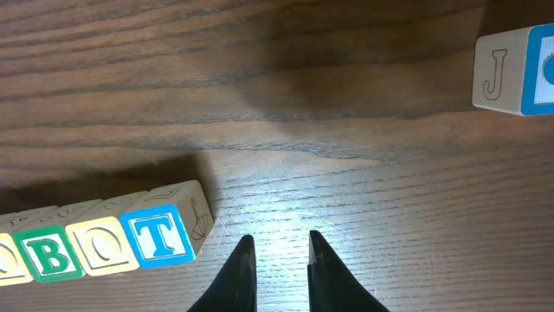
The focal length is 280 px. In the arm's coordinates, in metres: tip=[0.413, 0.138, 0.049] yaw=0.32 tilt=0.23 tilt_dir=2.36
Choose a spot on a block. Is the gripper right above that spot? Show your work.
Block: pixel (168, 221)
Spot straight below the gripper: (286, 196)
Offset right in the image ≈ -0.052 m
Offset up in the image ≈ -0.003 m
Image right, in the arm's axes = (cos(yaw), sin(yaw)) = (cos(0.32), sin(0.32)) = (0.949, 0.315)
Image up, in the arm's axes = (-sin(yaw), cos(yaw)) = (-0.315, 0.949)
Move = offset right * image right + offset up * image up = -0.052 * (0.949, 0.315) + (-0.003) * (-0.315, 0.949) = (-0.048, -0.019) m
Goal = tip + move = (0.413, 0.138) + (-0.048, -0.019) = (0.365, 0.119) m
Distance to move = sqrt((-0.048)^2 + (-0.019)^2) = 0.052 m
Lined up (within 0.02 m)? 0.052 >= 0.02, so no
